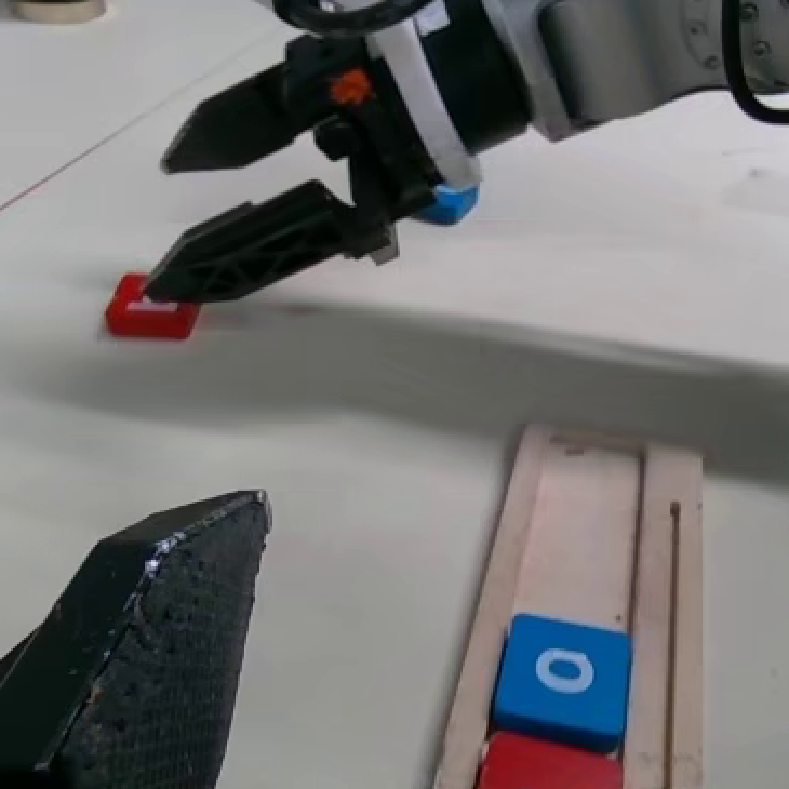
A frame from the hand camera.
The pale bare-wood tray at pixel (x=597, y=539) remains still. In the picture, must the blue block at pixel (x=563, y=673) travel down or up to get to it?
Answer:
Up
Is the blue block at pixel (x=563, y=673) too wide to fit between gripper fingers opened all the way to 2 cm?
Answer:
Yes
